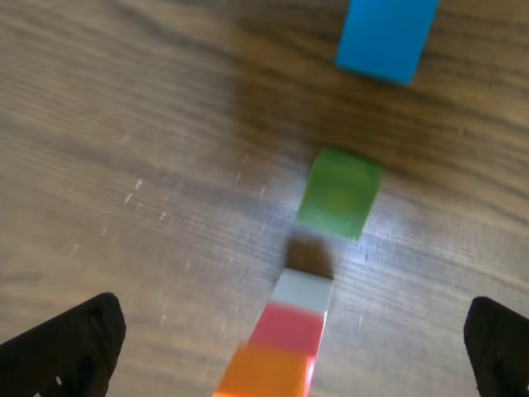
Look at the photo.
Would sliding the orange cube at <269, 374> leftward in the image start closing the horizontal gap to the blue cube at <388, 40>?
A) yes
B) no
B
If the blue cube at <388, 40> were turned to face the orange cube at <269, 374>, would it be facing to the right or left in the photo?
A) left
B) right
A
